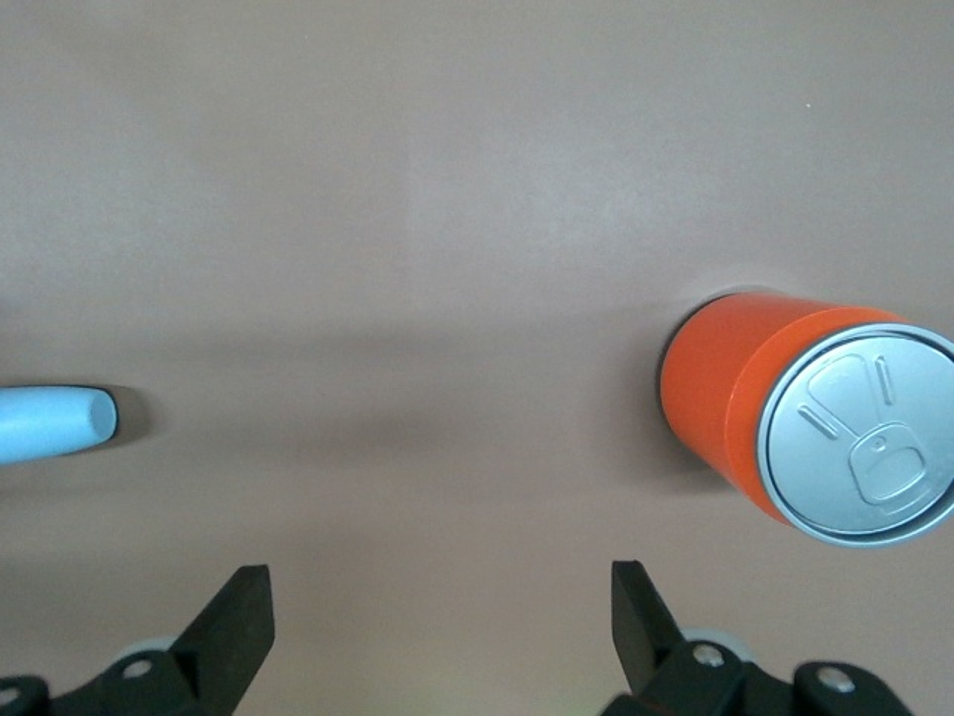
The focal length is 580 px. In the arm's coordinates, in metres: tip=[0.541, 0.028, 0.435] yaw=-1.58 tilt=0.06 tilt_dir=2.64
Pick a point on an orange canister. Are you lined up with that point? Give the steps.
Orange canister: at (814, 425)
Spot straight below the gripper: (477, 346)
Gap right in the image: about 0.242 m
Gap up in the image: about -0.030 m
Image right, in the arm's axes = (cos(yaw), sin(yaw)) = (cos(-1.58), sin(-1.58)) = (-0.009, -1.000)
Image up, in the arm's axes = (-sin(yaw), cos(yaw)) = (1.000, -0.009)
Move = gap right * image right + gap up * image up = 0.242 * (-0.009, -1.000) + (-0.030) * (1.000, -0.009) = (-0.032, -0.242) m
New position = tip + move = (0.541, 0.028) + (-0.032, -0.242) = (0.509, -0.214) m
Length of the move = sqrt((-0.032)^2 + (-0.242)^2) = 0.244 m
Lined up (within 0.02 m)? 0.244 >= 0.02, so no
